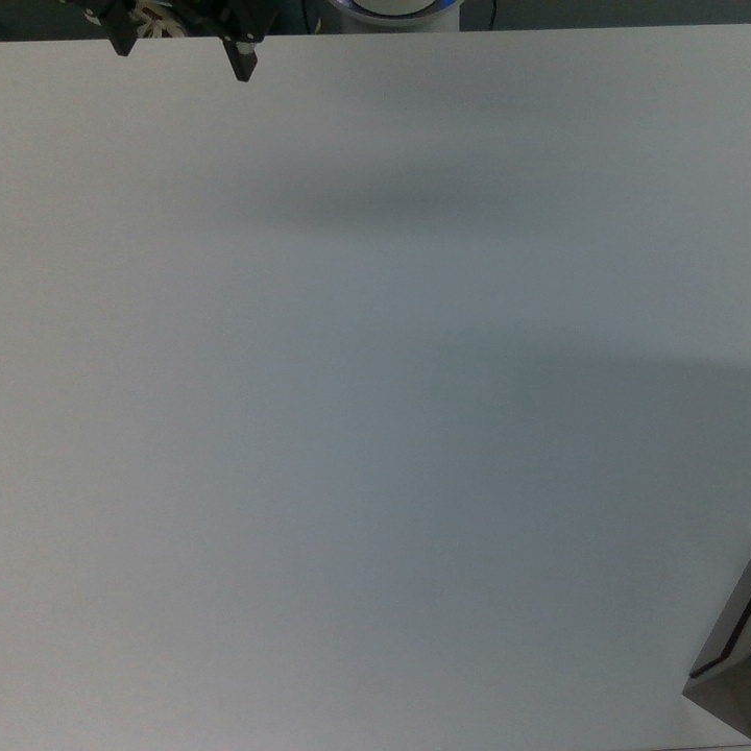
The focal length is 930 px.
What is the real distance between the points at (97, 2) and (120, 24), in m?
0.032
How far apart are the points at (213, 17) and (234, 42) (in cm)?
2.1
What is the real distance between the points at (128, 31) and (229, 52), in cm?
9.3
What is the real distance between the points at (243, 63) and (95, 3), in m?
0.101
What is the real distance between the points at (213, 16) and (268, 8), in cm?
3.5
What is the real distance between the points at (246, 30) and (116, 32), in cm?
11.6
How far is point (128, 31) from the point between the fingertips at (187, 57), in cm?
4.4
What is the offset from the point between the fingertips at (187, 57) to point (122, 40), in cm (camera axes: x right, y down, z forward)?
-4.3, -1.0, -0.6
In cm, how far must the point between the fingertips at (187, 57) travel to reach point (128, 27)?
4.5
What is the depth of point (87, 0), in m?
0.615
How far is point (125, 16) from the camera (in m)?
0.648
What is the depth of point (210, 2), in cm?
59.2
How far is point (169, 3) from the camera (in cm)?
59.5
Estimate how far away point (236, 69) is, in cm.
63.4
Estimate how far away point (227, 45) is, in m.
0.614
